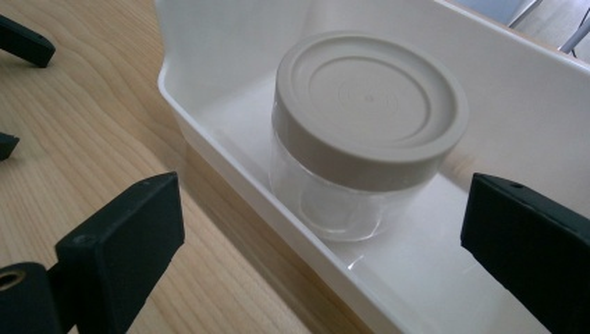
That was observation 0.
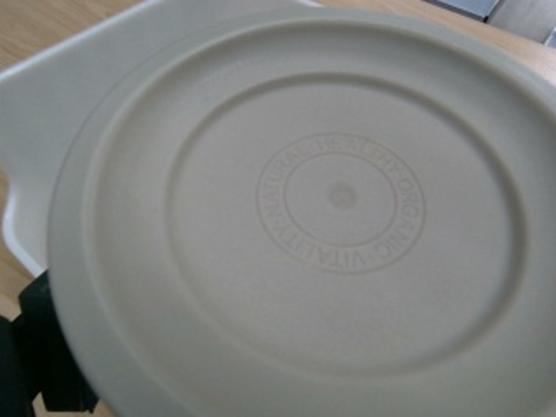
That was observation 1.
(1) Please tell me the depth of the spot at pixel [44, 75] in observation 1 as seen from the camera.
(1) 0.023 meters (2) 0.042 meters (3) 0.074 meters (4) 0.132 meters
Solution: (4)
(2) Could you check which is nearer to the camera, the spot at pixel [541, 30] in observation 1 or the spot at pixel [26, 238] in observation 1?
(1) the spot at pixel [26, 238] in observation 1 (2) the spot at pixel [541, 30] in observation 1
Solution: (1)
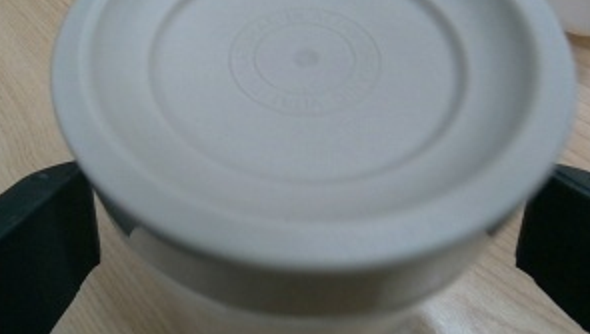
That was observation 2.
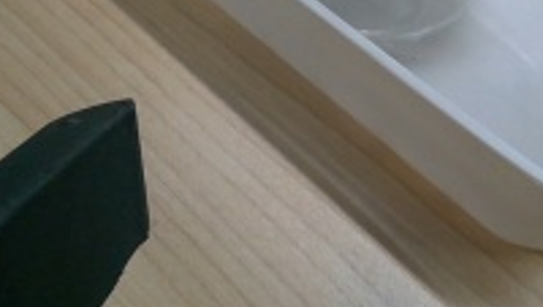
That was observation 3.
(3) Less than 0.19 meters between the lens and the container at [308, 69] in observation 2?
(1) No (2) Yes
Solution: (2)
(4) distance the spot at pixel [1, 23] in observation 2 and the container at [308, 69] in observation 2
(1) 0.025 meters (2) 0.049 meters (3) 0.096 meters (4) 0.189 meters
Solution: (4)
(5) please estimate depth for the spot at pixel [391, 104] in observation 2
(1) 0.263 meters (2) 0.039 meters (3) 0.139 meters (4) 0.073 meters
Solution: (4)
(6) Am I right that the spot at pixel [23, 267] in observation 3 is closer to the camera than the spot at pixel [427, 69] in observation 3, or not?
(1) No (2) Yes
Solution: (2)
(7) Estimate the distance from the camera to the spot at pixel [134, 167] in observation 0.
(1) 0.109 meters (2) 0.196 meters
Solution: (2)
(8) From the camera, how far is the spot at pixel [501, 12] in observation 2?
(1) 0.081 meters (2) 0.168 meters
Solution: (1)
